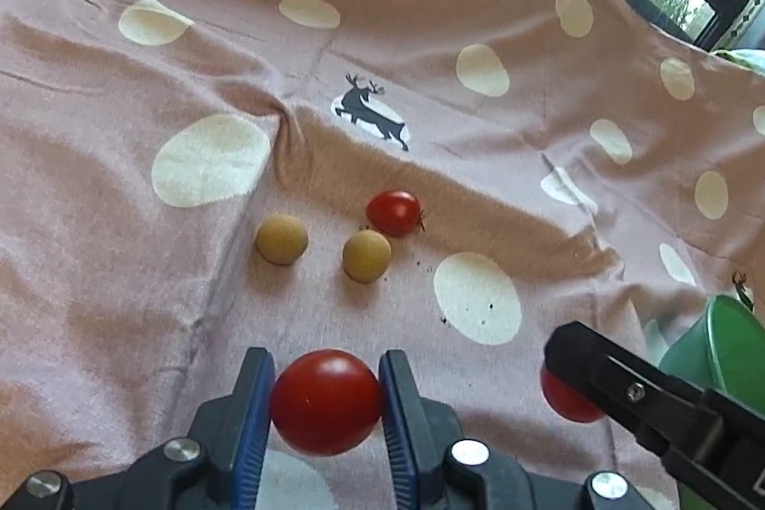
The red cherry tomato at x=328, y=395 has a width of 1.1 in.
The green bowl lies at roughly 8.6 in from the camera.
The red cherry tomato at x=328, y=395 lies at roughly 4.2 in from the camera.
